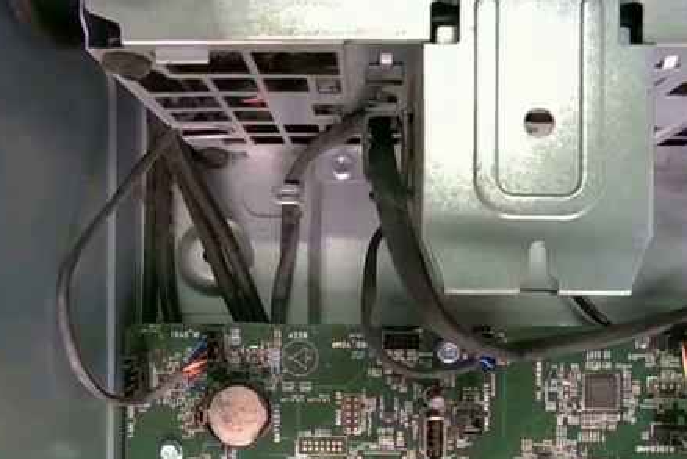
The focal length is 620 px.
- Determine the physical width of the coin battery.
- About 2.2 cm, judging by the image.
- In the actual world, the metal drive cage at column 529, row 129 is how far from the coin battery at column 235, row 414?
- It comes to 13.0 cm.
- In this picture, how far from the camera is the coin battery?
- About 20.5 cm.
